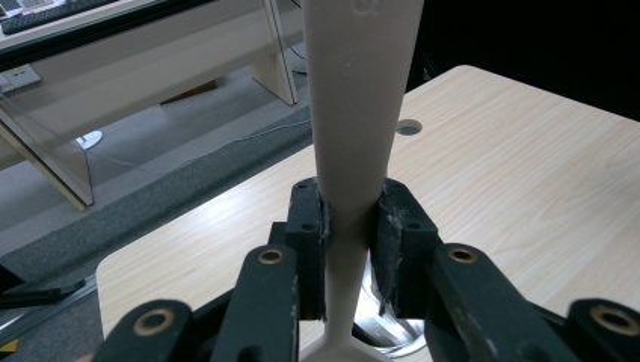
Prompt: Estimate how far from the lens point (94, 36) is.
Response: 81.1 centimetres.

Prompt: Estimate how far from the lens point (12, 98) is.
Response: 111.0 centimetres.

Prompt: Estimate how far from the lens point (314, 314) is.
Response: 8.3 centimetres.

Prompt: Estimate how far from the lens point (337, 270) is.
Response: 12.0 centimetres.

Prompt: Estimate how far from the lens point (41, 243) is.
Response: 131.7 centimetres.

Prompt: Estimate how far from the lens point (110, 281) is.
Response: 44.7 centimetres.

